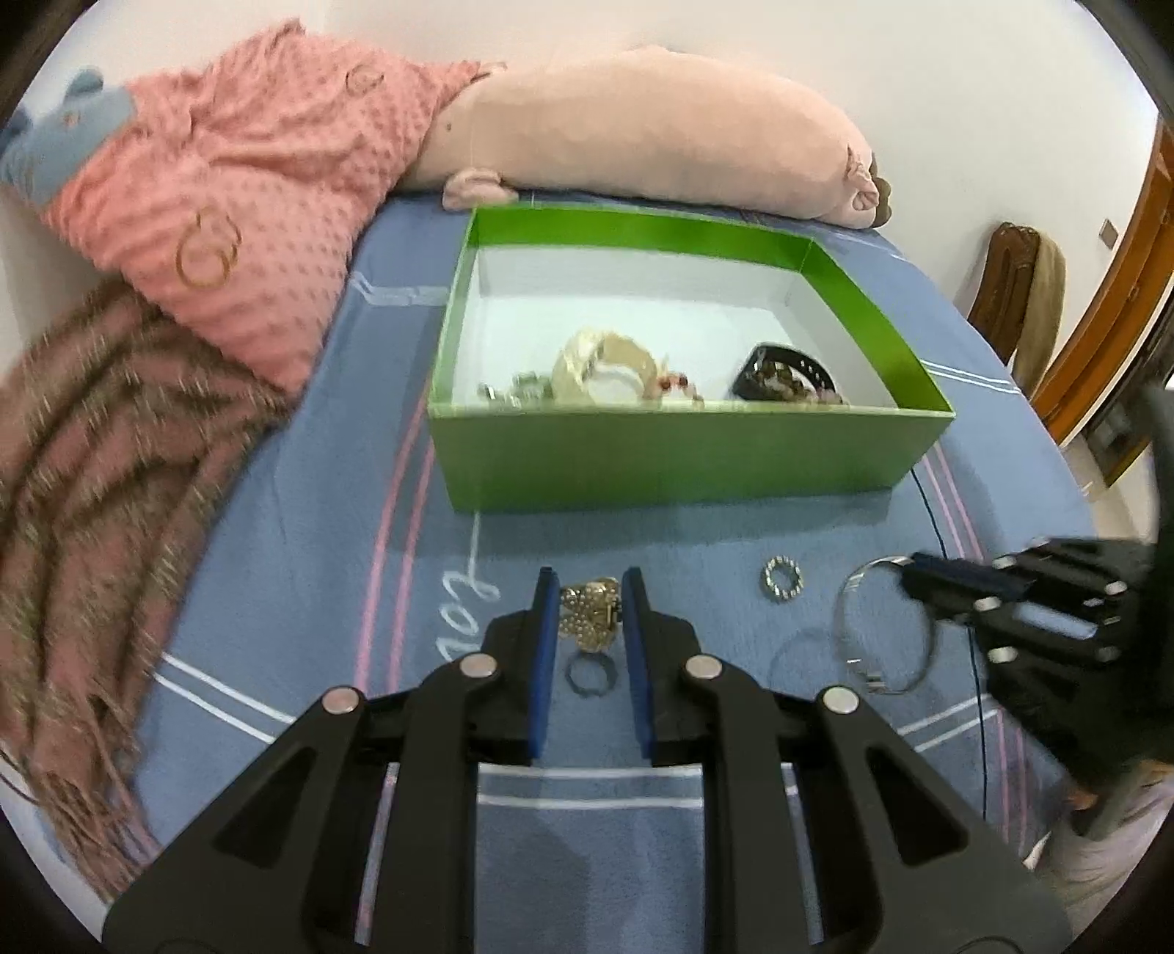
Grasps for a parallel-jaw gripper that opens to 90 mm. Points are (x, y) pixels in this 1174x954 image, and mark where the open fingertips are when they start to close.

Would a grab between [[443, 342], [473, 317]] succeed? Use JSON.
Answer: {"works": false, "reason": "finger_hits_object"}

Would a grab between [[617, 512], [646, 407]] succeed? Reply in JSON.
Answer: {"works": true}

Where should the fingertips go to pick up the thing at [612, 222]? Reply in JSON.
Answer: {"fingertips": [[436, 329], [483, 329]]}

